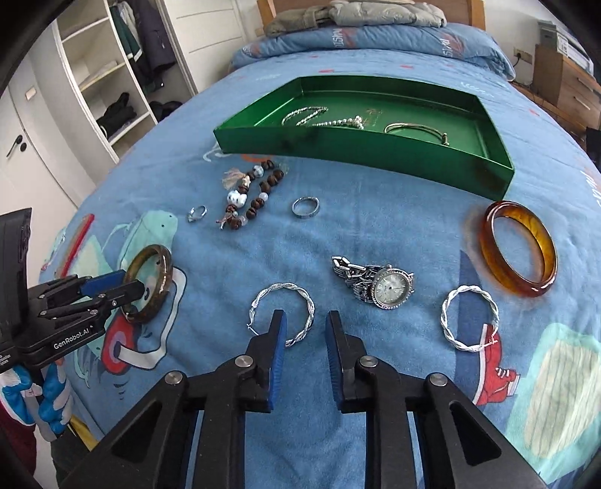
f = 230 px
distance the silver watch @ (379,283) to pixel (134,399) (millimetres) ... 197
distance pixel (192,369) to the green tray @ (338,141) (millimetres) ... 203
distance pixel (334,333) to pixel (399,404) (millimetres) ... 45
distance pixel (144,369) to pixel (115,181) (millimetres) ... 443
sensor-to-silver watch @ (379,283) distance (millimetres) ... 121
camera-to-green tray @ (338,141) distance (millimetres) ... 175
